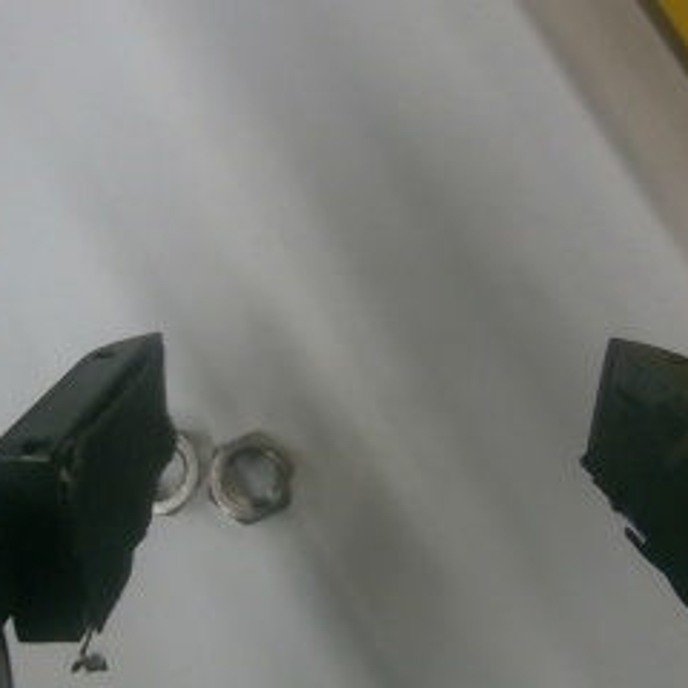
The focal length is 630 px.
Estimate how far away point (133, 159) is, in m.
0.173
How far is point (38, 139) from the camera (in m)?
0.172
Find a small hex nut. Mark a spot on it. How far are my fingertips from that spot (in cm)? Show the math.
Where the fingertips would meet: pixel (366, 379), depth ≈ 11.2 cm
Small hex nut: pixel (247, 508), depth ≈ 15.7 cm
Ahead = object depth − fingertip depth = 15.7 − 11.2 = 4.5 cm
Right of the fingertips ≈ -2.6 cm
Down from the fingertips ≈ 3.5 cm
Straight-line distance = √(ahead² + right² + down²) = √(4.5² + (-2.6)² + 3.5²) = 6.3 cm
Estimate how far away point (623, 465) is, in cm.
8.6
